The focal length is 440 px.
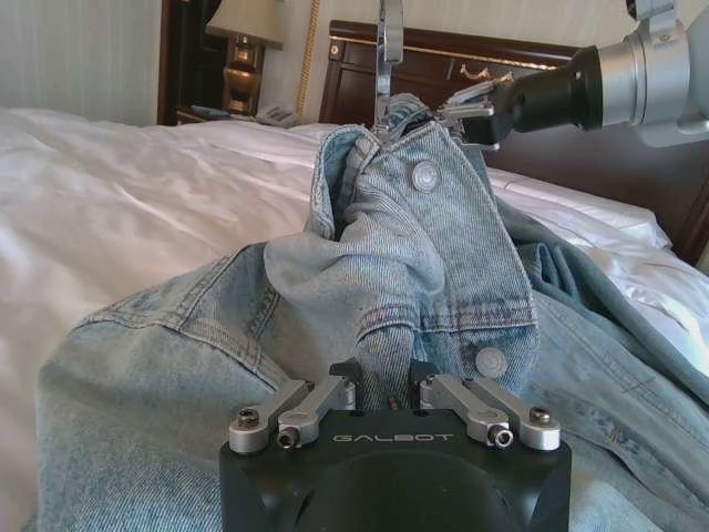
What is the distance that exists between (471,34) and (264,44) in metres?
1.241

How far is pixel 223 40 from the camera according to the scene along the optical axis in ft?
11.202

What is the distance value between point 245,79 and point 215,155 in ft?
4.944

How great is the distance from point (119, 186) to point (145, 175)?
0.130 meters

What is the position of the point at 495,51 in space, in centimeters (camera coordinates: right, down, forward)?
(60.2, -95.2, 187.9)

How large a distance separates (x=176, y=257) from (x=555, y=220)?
88.2 cm

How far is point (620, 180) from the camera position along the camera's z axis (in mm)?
1708

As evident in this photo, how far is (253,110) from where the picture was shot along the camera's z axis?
267.8 cm

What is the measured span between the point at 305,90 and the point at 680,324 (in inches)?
92.48

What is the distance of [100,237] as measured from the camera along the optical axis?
0.539m

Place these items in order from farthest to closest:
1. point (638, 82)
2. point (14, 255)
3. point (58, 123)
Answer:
1. point (58, 123)
2. point (14, 255)
3. point (638, 82)

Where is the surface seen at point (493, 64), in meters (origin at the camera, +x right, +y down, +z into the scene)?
(0.597, -0.902, 1.896)

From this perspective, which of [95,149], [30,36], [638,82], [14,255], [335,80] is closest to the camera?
[638,82]

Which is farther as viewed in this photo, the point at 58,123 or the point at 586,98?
the point at 58,123

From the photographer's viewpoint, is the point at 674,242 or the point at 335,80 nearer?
the point at 674,242

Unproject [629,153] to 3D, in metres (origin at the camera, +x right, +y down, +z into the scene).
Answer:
(1.054, -0.455, 1.673)

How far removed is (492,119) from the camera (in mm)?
362

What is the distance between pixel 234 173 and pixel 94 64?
9.255 ft

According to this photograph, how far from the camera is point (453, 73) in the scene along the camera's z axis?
201.1 cm

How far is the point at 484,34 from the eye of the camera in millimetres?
1942

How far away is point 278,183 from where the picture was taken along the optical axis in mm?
1041

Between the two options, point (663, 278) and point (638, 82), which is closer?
point (638, 82)

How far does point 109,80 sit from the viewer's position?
320.6 centimetres
